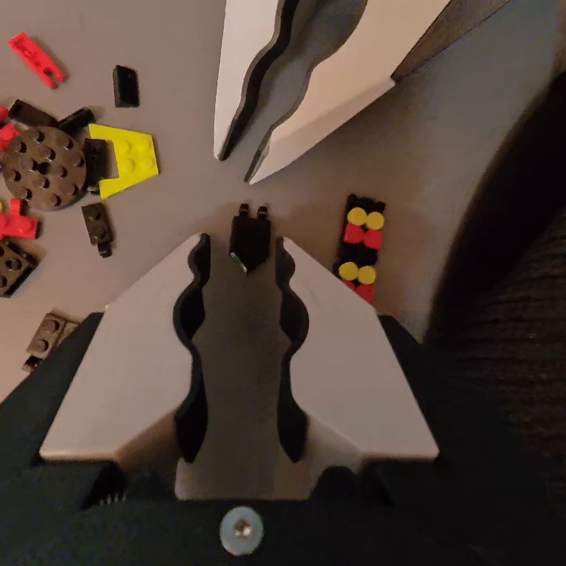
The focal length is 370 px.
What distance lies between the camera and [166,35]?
0.516 feet

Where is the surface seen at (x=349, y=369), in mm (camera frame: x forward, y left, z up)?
(82, -14, -19)

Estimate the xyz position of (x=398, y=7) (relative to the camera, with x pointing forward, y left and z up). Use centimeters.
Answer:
(11.3, -3.3, 8.1)

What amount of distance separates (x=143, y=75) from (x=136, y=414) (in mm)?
147

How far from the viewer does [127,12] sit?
0.154 m

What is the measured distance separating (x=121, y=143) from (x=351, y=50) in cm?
9.3

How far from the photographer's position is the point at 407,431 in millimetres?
70

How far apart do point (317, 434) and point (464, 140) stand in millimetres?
177

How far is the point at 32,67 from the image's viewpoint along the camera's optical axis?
0.137 metres

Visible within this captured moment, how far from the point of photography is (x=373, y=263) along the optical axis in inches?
6.47

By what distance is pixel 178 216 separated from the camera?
0.497 feet

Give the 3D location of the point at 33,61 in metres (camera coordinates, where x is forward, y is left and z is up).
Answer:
(0.138, 0.101, 0.088)

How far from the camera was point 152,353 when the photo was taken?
0.266 ft

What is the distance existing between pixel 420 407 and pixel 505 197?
144 millimetres

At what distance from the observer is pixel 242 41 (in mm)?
125

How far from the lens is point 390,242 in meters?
0.176
